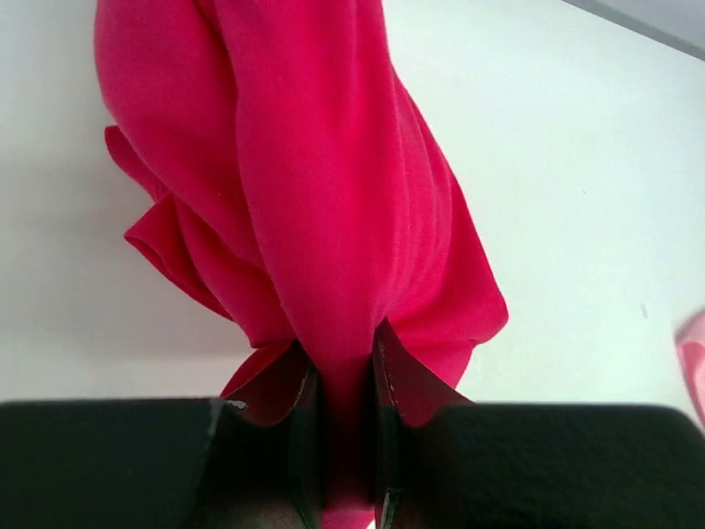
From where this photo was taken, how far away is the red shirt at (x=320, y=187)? 9.9 cm
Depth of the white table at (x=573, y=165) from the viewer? 37.6 cm
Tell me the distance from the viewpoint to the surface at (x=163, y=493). 2.9 cm
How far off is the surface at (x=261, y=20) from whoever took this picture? 10.1 cm
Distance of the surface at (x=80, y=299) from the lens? 20.4 cm
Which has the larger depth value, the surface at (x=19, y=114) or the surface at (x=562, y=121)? the surface at (x=562, y=121)
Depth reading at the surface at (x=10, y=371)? 18.9 cm
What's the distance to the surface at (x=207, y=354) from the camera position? 22.7 cm
